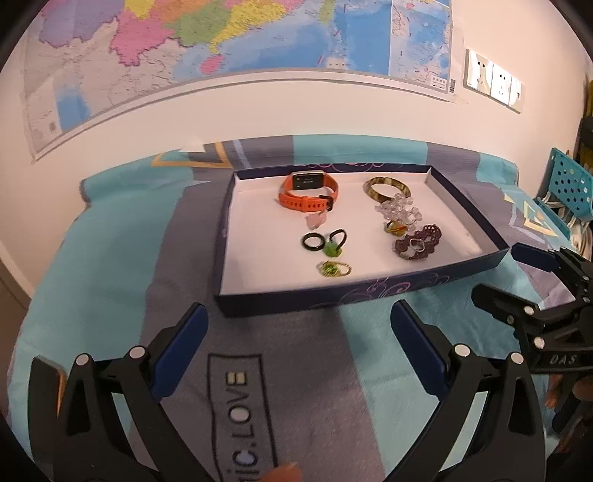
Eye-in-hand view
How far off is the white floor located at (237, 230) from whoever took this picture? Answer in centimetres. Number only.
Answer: 23.5
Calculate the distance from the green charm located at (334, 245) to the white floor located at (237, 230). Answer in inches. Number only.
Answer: 4.0
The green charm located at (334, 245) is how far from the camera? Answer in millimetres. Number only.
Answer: 209
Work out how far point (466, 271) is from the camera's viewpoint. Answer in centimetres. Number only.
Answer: 17.5
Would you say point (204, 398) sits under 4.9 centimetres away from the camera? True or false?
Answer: false
